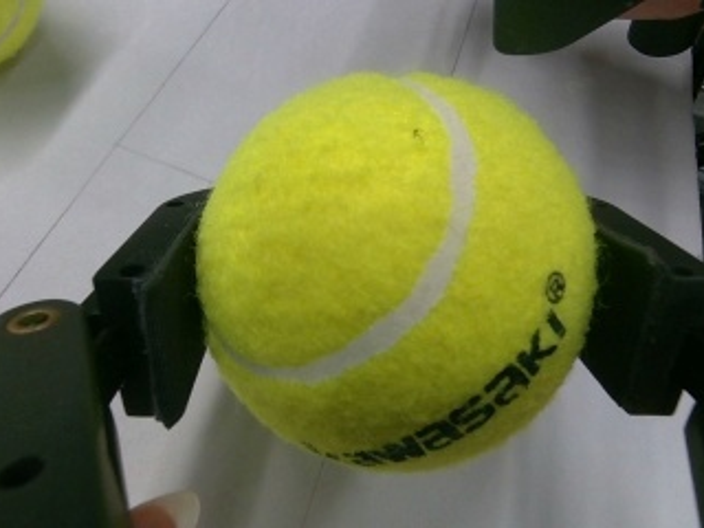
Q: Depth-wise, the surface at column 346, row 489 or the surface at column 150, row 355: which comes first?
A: the surface at column 150, row 355
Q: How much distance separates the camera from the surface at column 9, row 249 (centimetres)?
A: 12.6 cm
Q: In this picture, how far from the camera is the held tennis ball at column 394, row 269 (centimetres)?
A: 4.9 cm
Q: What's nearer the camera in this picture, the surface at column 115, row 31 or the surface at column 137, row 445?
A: the surface at column 137, row 445
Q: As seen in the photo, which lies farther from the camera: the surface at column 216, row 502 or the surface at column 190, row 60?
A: the surface at column 190, row 60
